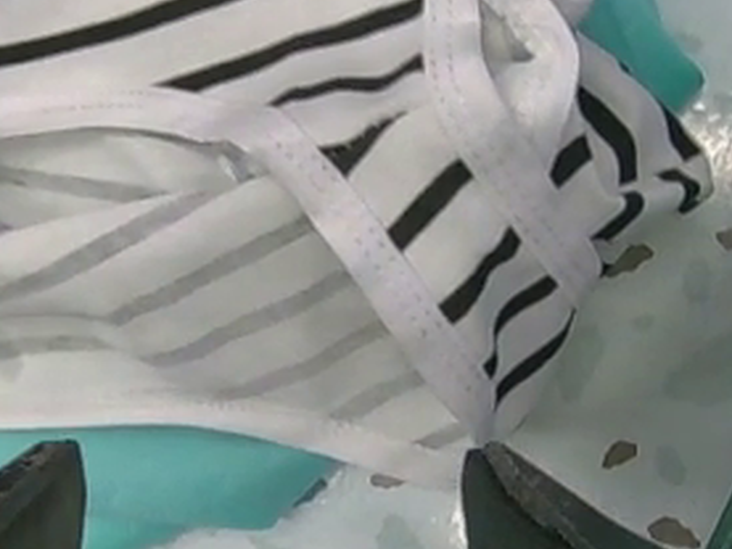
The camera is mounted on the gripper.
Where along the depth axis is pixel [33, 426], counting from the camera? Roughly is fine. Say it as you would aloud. two hundred eighty-six millimetres
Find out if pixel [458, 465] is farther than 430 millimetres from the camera nope
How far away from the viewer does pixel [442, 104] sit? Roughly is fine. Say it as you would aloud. one hundred ninety-two millimetres
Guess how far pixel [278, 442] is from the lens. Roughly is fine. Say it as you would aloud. two hundred sixty-four millimetres
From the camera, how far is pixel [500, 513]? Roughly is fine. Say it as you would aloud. one hundred twenty-two millimetres
